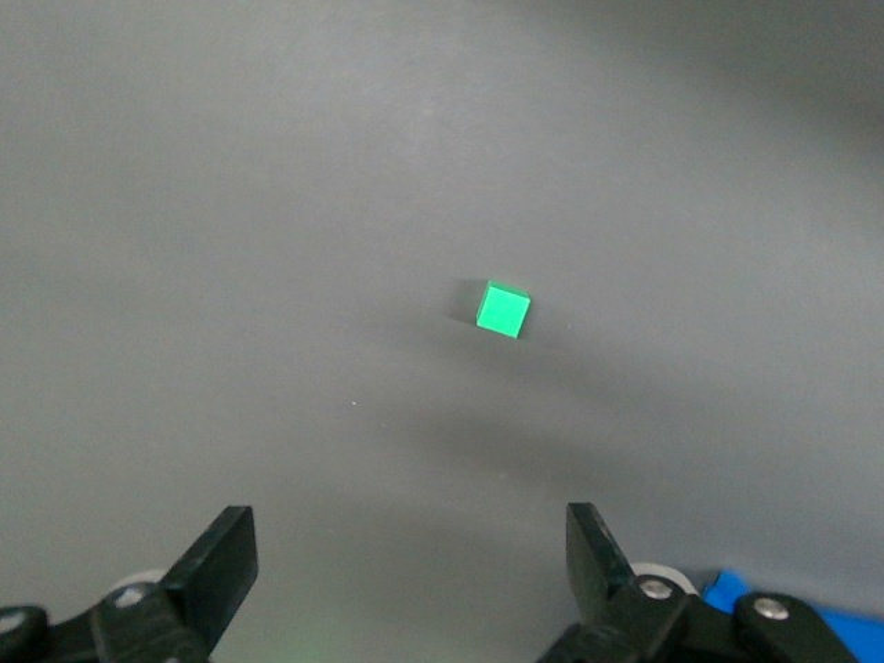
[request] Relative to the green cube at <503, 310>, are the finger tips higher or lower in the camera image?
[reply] Lower.
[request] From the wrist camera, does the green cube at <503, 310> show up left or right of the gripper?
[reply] Right.
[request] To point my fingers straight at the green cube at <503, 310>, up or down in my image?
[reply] Up.
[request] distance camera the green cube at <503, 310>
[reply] 463 millimeters.
